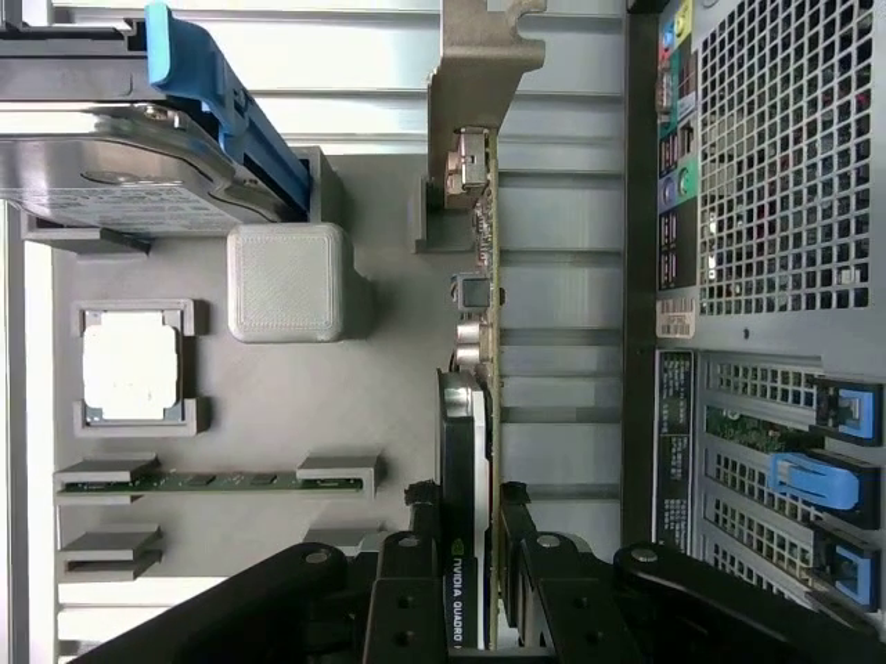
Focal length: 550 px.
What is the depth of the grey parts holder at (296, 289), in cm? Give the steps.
Actual size ~ 2.8 cm
Edge pixels: (297, 225), (301, 342)
Size in the image = sqrt((301 - 297)**2 + (342 - 225)**2) = 117 px
Depth = focal length * actual size / size in the image = 550 * 2.8 / 117 = 13.2 cm
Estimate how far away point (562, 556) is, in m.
0.103
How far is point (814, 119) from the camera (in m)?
0.155
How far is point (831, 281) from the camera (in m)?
0.152
